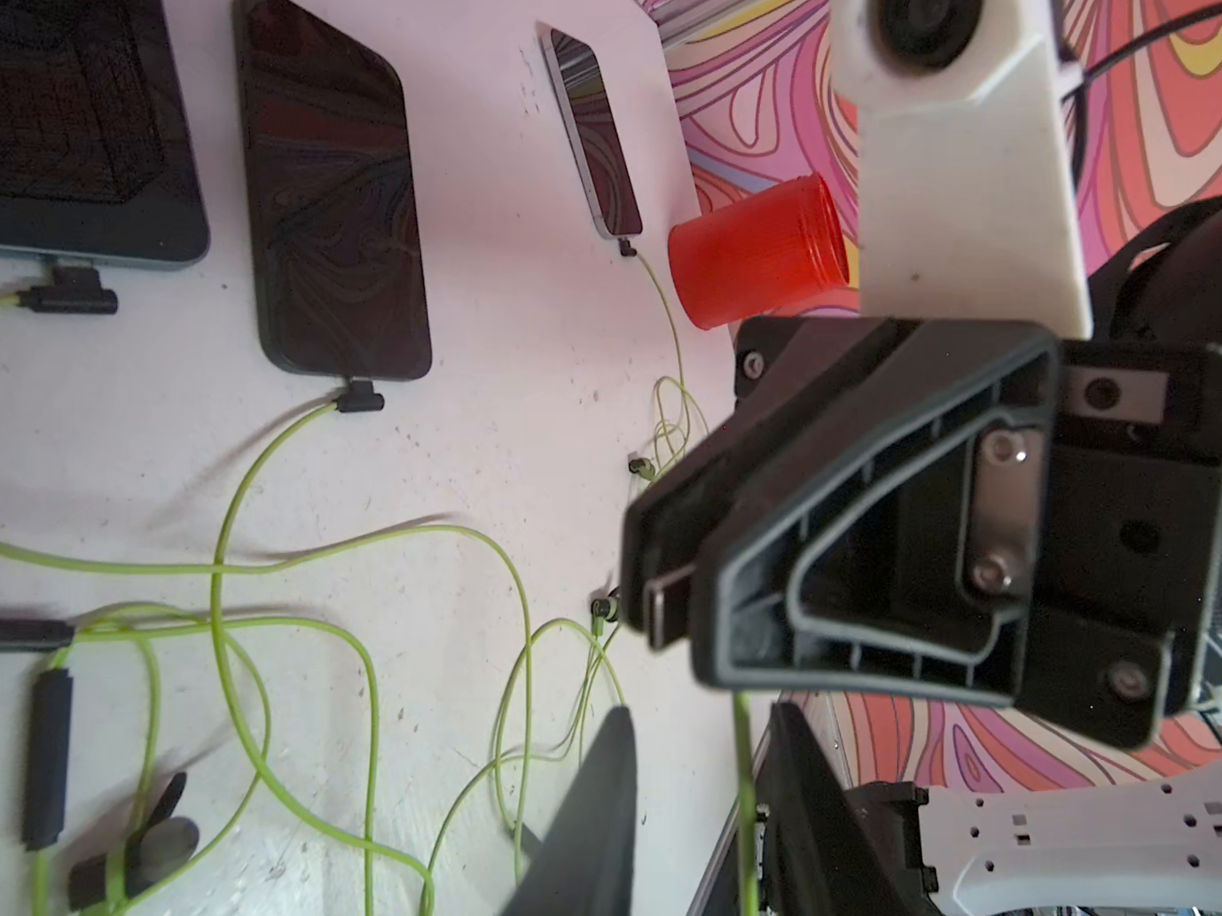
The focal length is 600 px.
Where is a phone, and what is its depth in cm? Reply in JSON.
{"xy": [334, 232], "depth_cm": 24.7}
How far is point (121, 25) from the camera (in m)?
0.191
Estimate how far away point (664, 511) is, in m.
0.078
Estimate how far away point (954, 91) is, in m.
0.111
